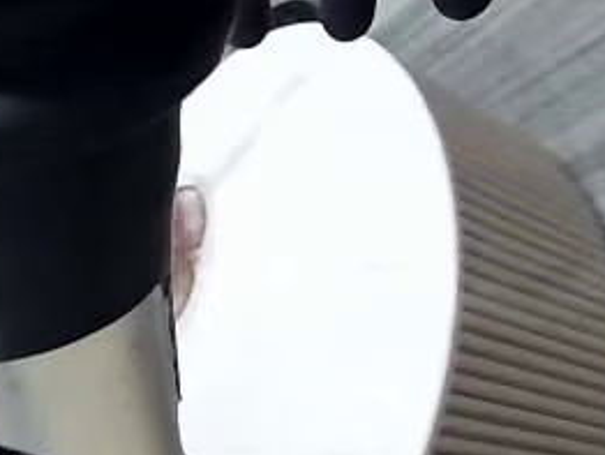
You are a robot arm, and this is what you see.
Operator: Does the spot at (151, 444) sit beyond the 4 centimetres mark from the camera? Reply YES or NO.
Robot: YES
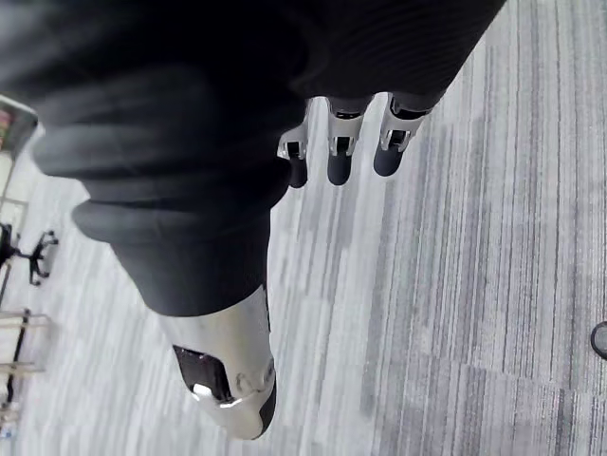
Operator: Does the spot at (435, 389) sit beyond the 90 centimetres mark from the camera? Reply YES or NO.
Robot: NO
